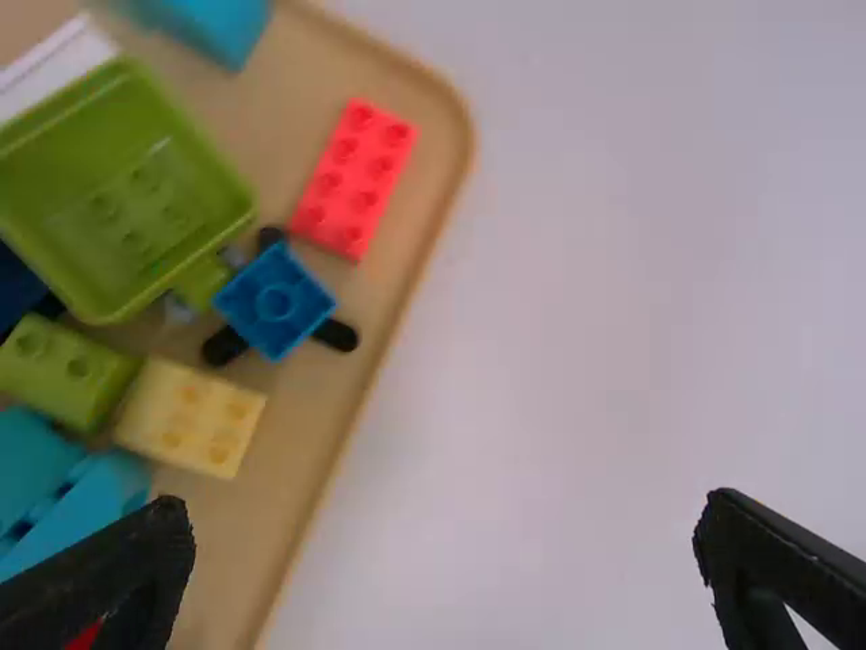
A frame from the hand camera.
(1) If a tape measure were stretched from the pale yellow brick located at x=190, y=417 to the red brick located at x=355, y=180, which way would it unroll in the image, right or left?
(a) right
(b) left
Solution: a
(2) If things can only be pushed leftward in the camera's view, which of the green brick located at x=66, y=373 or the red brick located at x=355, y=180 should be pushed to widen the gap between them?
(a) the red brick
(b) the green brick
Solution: b
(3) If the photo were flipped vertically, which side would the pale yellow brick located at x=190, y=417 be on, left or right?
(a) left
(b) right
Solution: a
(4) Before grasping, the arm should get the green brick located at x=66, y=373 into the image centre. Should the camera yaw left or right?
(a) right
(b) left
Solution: b
